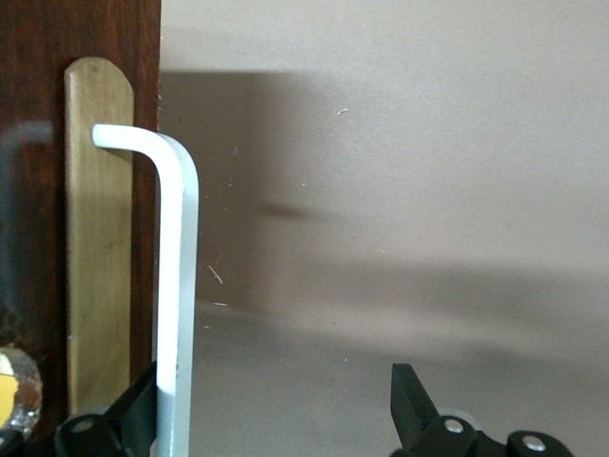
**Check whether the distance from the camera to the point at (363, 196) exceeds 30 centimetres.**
no

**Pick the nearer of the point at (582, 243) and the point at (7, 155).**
the point at (7, 155)

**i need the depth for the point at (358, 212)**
25 centimetres

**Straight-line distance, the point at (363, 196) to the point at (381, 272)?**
5 centimetres

